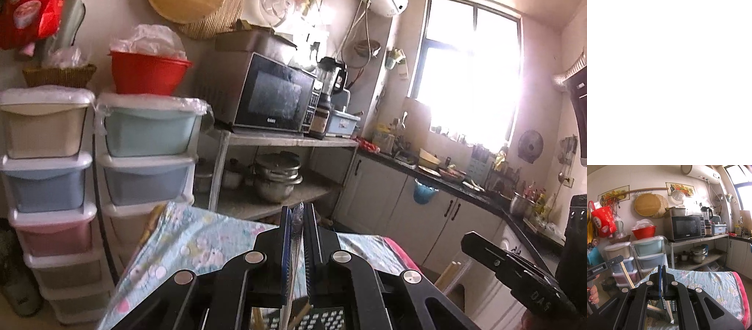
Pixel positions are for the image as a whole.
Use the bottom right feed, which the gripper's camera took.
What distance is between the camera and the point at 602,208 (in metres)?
0.582

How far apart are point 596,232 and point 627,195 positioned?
2.405ft

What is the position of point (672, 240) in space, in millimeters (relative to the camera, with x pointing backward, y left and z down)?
(-849, -27, -75)

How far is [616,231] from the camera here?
0.845 metres

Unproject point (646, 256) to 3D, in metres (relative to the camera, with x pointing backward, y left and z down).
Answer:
(-0.784, 0.240, 0.091)

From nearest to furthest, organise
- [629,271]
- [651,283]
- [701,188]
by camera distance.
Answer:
[651,283] < [629,271] < [701,188]

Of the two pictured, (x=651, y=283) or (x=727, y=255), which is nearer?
(x=651, y=283)

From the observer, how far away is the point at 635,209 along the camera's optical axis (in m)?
0.900

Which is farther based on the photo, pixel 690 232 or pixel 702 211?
pixel 702 211

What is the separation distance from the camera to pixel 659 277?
3.52 inches

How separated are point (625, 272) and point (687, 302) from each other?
197 mm

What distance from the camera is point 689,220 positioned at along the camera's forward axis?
2.741 ft

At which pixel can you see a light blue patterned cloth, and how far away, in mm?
[713,283], 436 mm

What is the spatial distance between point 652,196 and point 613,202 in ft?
1.927

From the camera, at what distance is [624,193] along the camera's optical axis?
801mm

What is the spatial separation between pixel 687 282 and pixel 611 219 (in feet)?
3.485

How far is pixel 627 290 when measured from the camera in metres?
0.060

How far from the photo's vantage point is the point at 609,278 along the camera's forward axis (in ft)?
3.023
